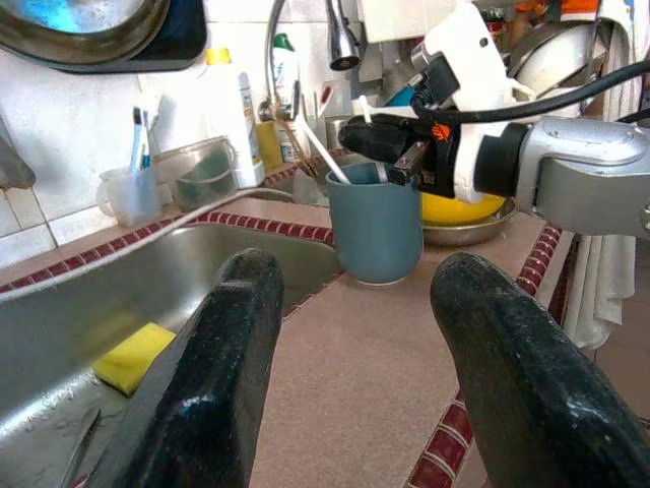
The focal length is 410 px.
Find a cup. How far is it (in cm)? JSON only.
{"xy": [376, 216], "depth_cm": 33.6}
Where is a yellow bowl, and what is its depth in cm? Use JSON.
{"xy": [441, 210], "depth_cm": 41.3}
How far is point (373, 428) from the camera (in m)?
0.226
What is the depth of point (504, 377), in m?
0.067
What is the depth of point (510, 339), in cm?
6.8
